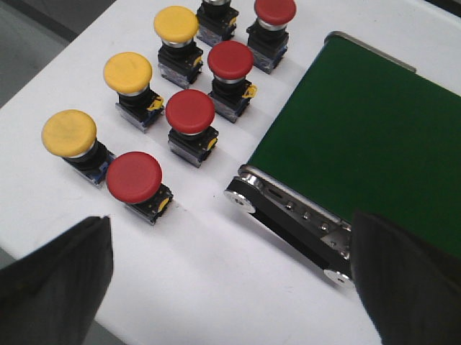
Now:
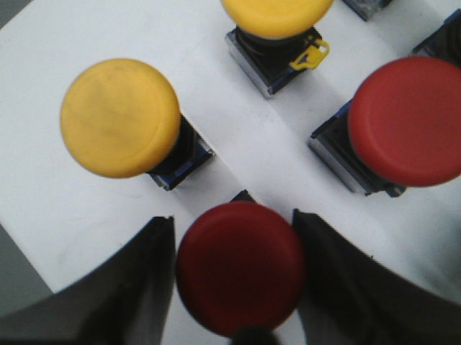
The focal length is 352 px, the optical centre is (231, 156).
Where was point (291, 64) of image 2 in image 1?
[147, 108]
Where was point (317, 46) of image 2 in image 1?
[158, 100]
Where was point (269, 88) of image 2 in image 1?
[142, 123]
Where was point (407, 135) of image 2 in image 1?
[185, 115]
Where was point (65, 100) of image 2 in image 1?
[43, 130]
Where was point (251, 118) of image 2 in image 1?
[138, 144]
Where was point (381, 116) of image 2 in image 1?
[175, 111]
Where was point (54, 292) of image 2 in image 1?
hidden
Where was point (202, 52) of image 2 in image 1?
[105, 117]
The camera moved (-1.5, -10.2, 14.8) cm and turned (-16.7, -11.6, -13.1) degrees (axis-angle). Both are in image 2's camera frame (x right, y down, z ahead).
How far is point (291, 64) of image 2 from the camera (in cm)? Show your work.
Same point in image 1: (147, 108)
Lens distortion: small
Corrected for the turn = (147, 108) rotated by (16.7, 11.6, 13.1) degrees = (242, -12)
Disparity in y = -12 − 64 = -76 px
Pixels from centre = -12 − 156 = -168 px
Depth = (focal length × move down − pixels from centre × move ahead) / disparity = (352 × (-10.2) − (-168) × 14.8) / (-76) = (-3590.4 − (-2486.4)) / (-76) = -1104 / (-76) = 14.5 cm
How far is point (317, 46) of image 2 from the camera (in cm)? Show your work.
Same point in image 1: (158, 100)
Lens distortion: small
Corrected for the turn = (158, 100) rotated by (16.7, 11.6, 13.1) degrees = (255, -20)
Disparity in y = -20 − 46 = -66 px
Pixels from centre = -20 − 156 = -176 px
Depth = (focal length × move down − pixels from centre × move ahead) / disparity = (352 × (-10.2) − (-176) × 14.8) / (-66) = (-3590.4 − (-2604.8)) / (-66) = -985.6 / (-66) = 14.9 cm
